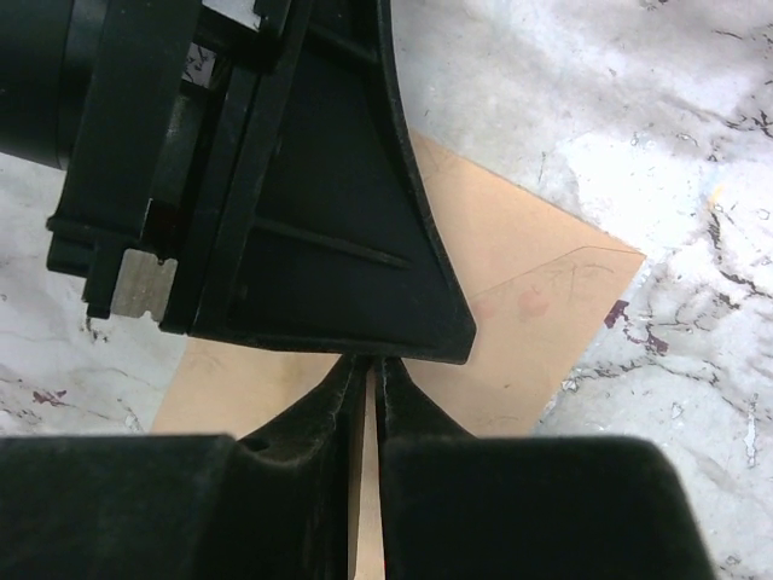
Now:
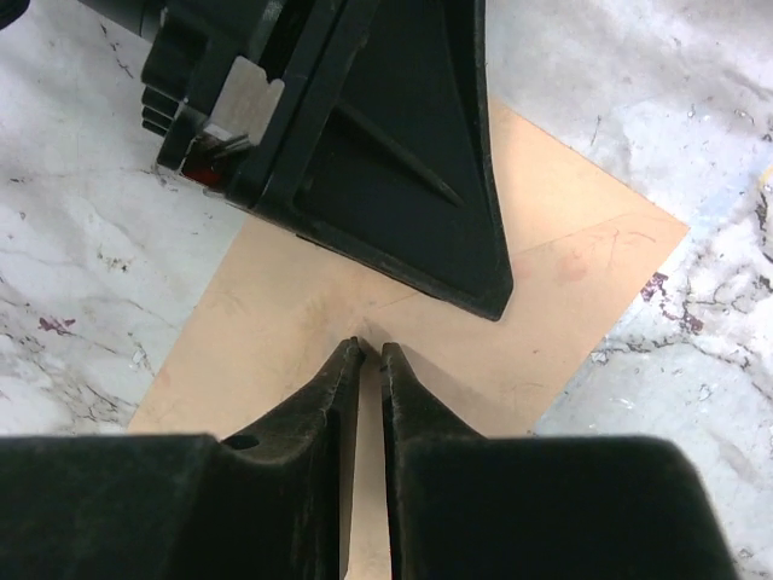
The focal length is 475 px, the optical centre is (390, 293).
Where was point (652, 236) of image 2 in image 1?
[609, 264]
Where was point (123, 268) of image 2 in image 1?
[105, 339]
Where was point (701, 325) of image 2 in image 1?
[666, 346]
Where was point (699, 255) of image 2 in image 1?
[657, 279]
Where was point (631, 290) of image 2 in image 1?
[594, 319]
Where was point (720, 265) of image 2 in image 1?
[679, 286]
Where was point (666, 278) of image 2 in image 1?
[627, 304]
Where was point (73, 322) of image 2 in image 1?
[64, 393]
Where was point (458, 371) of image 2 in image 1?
hidden
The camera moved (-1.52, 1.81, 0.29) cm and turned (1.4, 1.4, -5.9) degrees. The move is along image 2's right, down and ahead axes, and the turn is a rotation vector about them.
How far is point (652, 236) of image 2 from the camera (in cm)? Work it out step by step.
Same point in image 1: (609, 264)
Lens distortion: small
Corrected for the turn = (609, 264) rotated by (-1.4, -1.4, 5.9) degrees = (596, 298)
Shift in y = 298 - 236 = 62 px
Pixels from centre = 298 - 293 = 5 px
Depth = (focal length * move down - pixels from centre * move ahead) / shift = (475 * 1.81 - 5 * 0.29) / 62 = (859.75 - 1.45) / 62 = 858.3 / 62 = 13.8 cm
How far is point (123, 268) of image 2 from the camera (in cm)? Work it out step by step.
Same point in image 1: (105, 339)
Lens distortion: small
Corrected for the turn = (105, 339) rotated by (-1.4, -1.4, 5.9) degrees = (85, 321)
Shift in y = 321 - 268 = 53 px
Pixels from centre = 321 - 293 = 28 px
Depth = (focal length * move down - pixels from centre * move ahead) / shift = (475 * 1.81 - 28 * 0.29) / 53 = (859.75 - 8.12) / 53 = 851.63 / 53 = 16.1 cm
